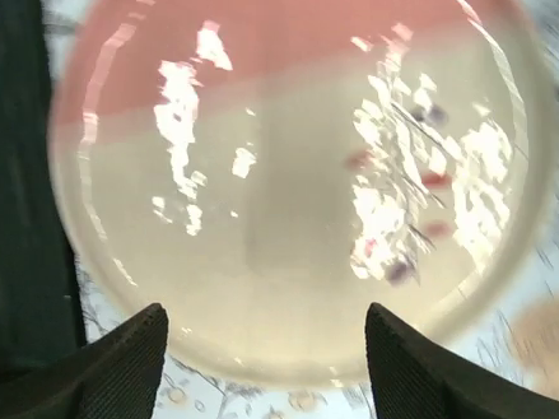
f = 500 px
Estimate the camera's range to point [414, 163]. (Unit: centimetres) 22.2 cm.
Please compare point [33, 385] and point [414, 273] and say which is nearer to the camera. Point [33, 385].
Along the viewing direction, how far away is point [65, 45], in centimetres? 21.6 cm.
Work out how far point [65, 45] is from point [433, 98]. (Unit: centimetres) 15.7 cm.
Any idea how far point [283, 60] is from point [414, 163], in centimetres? 7.2 cm.
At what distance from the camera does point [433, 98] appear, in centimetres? 21.5 cm.
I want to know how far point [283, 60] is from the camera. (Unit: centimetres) 21.4 cm.
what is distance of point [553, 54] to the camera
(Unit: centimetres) 20.8 cm.
